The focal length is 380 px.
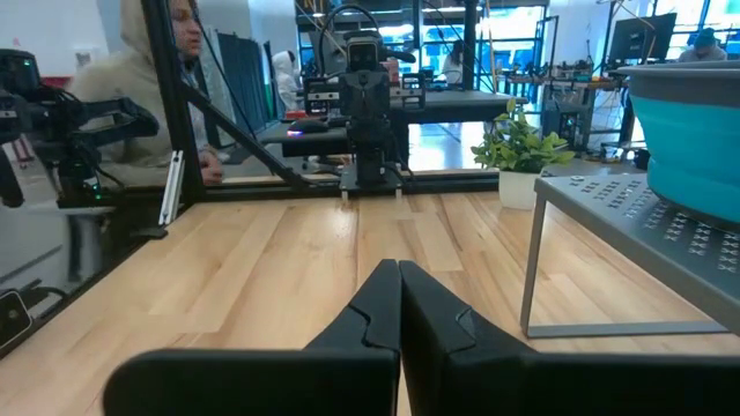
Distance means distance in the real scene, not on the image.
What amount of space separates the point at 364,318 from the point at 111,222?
75.4cm

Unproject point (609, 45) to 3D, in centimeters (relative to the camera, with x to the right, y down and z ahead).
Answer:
(227.0, -154.7, 352.3)

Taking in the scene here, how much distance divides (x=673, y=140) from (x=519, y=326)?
229mm

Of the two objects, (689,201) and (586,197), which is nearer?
(689,201)

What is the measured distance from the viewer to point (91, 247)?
1.883ft

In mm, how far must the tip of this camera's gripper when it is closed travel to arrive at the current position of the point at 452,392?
50

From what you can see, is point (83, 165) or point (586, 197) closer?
point (586, 197)

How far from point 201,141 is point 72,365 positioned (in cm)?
51.0

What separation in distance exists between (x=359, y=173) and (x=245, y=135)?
22.8cm

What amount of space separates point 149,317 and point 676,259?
45.3 centimetres

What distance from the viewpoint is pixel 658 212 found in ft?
0.75

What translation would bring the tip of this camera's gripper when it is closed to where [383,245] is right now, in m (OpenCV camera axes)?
(0.012, 0.032, 0.441)

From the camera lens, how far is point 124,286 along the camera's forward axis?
46.7 cm

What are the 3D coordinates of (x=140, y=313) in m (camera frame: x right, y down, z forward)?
(-0.248, 0.113, 0.411)

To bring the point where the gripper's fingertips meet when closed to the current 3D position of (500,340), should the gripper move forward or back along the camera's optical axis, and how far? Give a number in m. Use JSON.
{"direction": "back", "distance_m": 0.046}

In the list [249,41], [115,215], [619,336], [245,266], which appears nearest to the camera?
[619,336]

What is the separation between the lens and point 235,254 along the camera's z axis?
0.54m

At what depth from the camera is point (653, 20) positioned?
10.782ft

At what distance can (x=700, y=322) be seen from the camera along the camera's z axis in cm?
36.1

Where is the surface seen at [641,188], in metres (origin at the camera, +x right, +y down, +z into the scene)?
(0.195, -0.015, 0.268)

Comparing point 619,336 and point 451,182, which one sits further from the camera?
point 451,182

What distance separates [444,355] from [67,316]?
496 mm

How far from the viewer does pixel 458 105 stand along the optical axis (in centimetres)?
105.3

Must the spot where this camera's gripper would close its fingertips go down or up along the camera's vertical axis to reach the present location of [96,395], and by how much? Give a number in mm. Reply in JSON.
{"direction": "down", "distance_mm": 133}

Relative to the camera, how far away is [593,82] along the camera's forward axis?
3557 millimetres

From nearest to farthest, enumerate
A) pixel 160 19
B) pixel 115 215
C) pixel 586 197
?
pixel 586 197, pixel 160 19, pixel 115 215

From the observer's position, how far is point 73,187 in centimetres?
74.4
